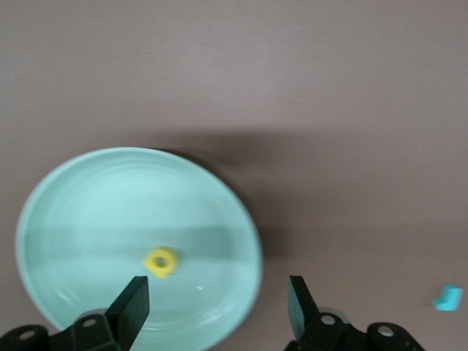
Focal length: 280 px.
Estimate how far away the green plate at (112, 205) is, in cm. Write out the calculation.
Physical span ≈ 19.7 cm
Edge pixels: (16, 249), (260, 249)
Apparent span = 260 - 16 = 244 px
Distance from the camera = focal length * physical span / apparent span = 280 * 19.7 / 244 = 22.6 cm
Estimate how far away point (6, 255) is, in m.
0.259
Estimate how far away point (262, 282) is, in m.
0.266
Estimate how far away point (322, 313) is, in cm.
11.4
